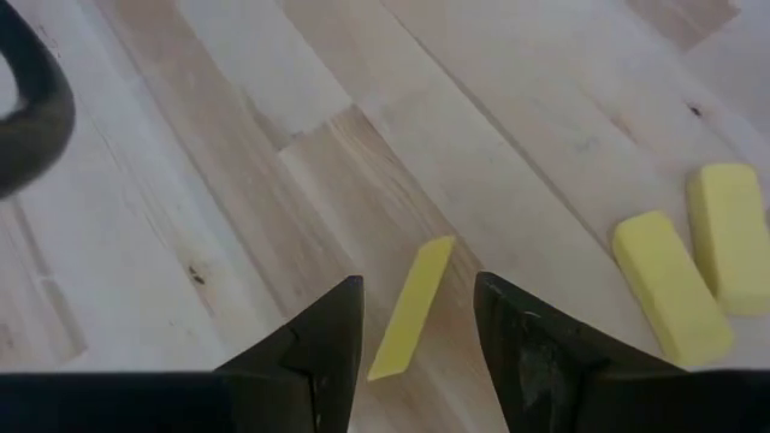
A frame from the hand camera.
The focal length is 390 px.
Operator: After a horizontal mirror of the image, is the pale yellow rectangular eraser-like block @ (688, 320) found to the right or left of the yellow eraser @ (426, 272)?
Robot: Left.
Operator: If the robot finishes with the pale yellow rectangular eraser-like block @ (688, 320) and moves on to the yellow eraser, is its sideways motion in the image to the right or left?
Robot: Left.
